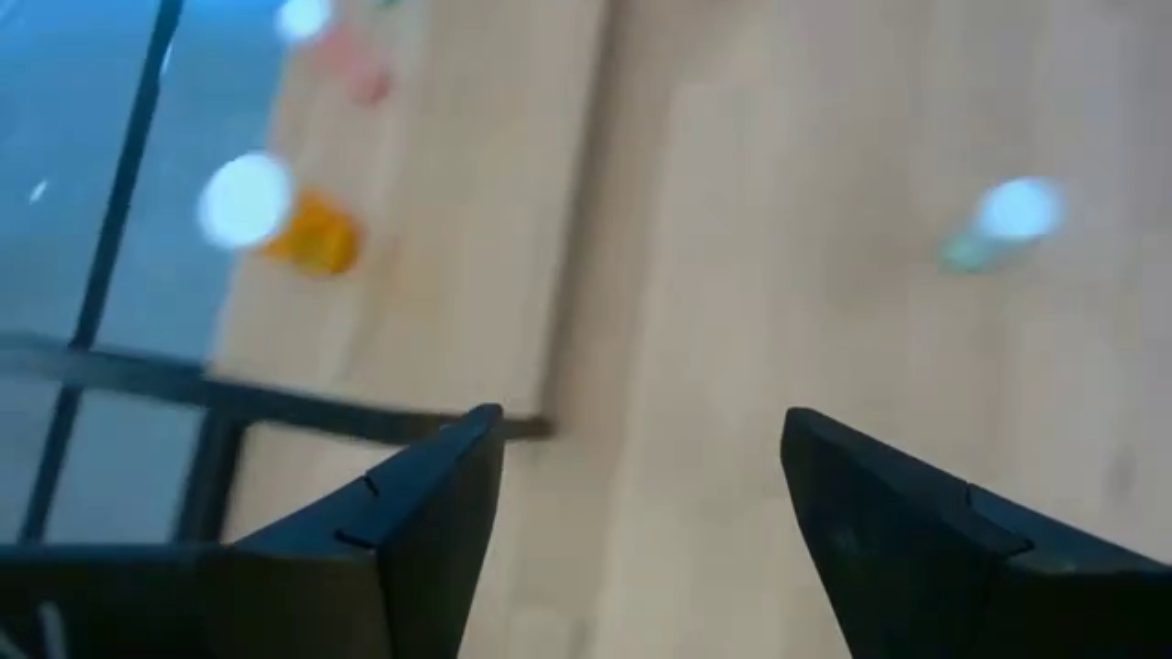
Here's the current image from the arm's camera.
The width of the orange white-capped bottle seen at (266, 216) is 4.0 centimeters.
